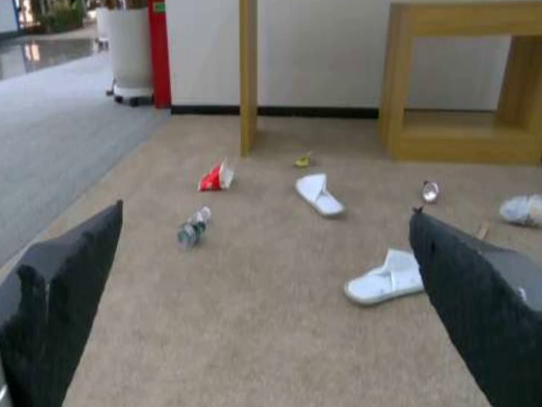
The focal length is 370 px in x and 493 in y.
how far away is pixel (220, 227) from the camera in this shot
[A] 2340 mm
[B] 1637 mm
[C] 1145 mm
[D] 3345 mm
C
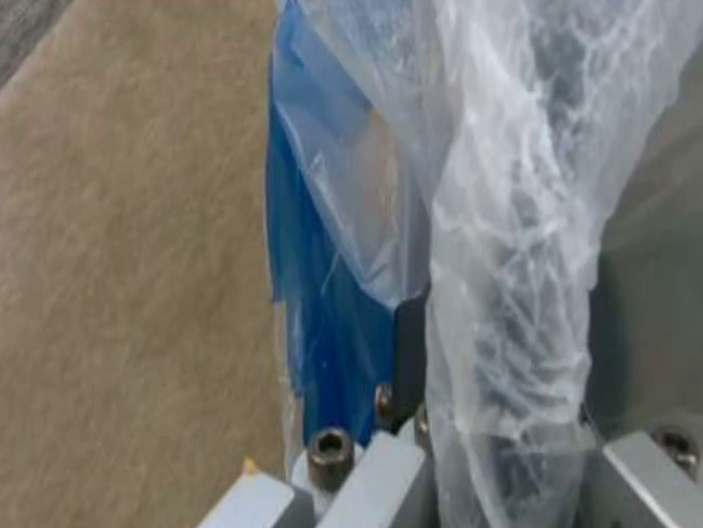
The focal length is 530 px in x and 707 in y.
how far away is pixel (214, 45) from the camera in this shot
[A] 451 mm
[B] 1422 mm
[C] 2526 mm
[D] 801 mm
A
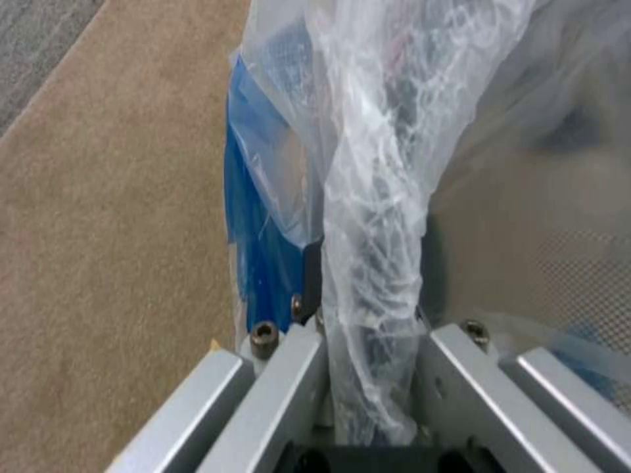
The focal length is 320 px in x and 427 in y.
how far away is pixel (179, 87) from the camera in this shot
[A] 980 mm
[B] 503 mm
B
